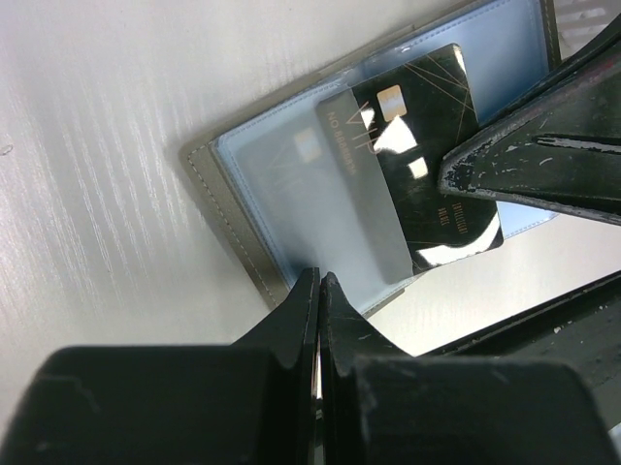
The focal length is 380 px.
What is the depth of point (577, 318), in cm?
25.1
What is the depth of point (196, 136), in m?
0.126
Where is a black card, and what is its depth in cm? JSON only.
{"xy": [414, 115], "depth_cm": 14.0}
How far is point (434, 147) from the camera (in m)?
0.145
